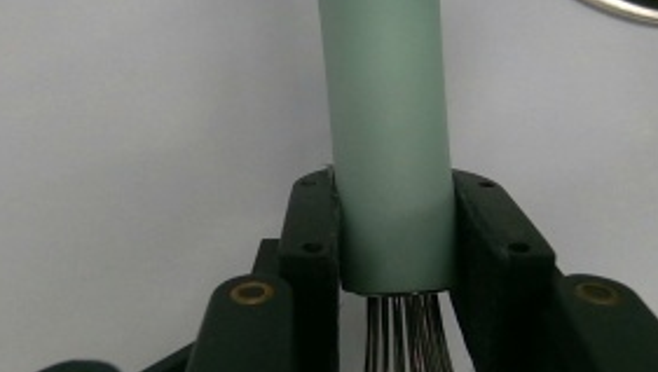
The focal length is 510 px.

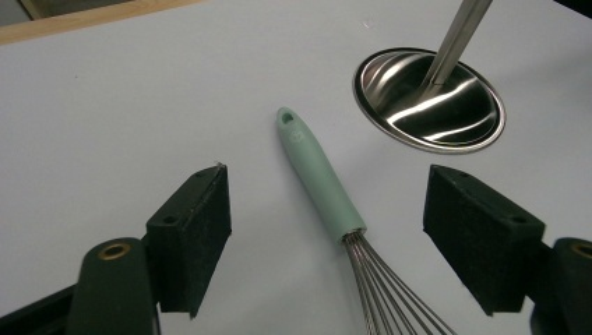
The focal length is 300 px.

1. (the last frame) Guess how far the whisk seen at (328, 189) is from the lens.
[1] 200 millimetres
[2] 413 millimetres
[1] 200 millimetres
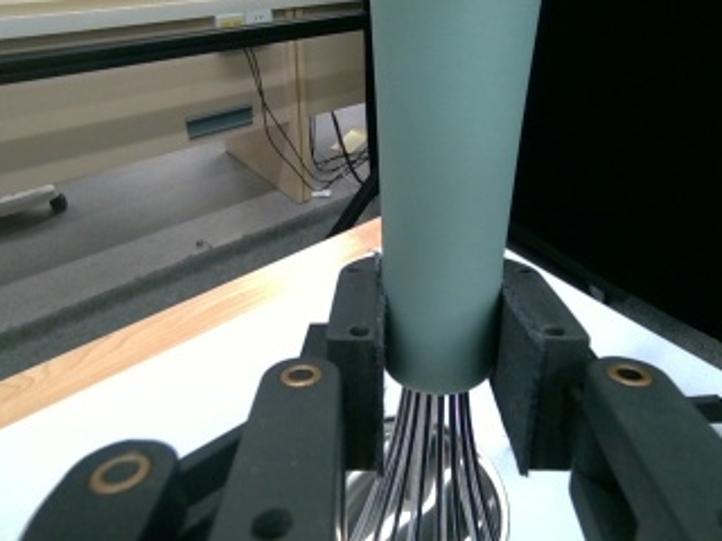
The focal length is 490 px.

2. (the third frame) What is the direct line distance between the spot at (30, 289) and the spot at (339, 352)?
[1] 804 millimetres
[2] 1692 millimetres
[2] 1692 millimetres
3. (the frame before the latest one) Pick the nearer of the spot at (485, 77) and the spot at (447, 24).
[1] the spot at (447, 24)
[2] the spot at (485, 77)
[2] the spot at (485, 77)
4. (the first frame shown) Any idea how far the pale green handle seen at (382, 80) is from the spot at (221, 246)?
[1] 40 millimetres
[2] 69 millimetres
[2] 69 millimetres
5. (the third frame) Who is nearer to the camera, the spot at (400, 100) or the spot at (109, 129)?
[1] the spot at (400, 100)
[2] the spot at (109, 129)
[1] the spot at (400, 100)
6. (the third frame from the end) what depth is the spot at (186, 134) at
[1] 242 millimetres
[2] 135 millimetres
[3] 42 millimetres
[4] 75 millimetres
[2] 135 millimetres
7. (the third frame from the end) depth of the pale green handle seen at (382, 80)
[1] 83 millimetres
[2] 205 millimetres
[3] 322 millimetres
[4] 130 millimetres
[1] 83 millimetres
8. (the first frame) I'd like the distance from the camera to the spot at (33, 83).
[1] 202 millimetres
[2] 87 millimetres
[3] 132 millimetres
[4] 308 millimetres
[3] 132 millimetres
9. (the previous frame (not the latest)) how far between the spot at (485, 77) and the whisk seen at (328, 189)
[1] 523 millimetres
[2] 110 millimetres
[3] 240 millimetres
[3] 240 millimetres
